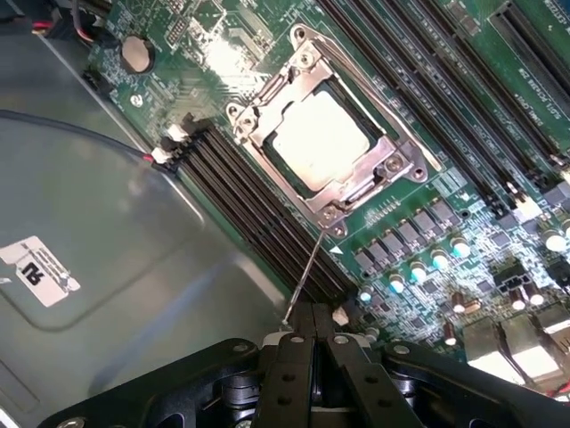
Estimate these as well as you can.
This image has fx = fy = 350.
### What's the distance to the socket at column 356, row 183 from the camera position? Roughly is fine. Reply in plain English.
The depth is 19cm.

### Of pixel column 265, row 62 and pixel column 215, row 356, which has the smaller depth? Reply in plain English.
It looks like pixel column 215, row 356 is nearer.

### please estimate depth for the cpu at column 321, row 138
Roughly is fine. Reply in plain English.
It's about 19cm away.

### The cpu at column 321, row 138 and the socket at column 356, row 183: distance? Roughly is fine. Reply in plain English.
approx 3cm

### Give me the range from the camera to pixel column 295, row 213. Roughly is fine. Reply in plain English.
It's roughly 22cm from the lens.

### How far does pixel column 355, row 154 sit from pixel column 486, row 50? Roughly is fine. Reply in plain English.
The distance is about 7cm.

### Estimate how far from the lens pixel column 434, row 85 is. Roughly is fine. Reply in plain English.
Approximately 17cm.

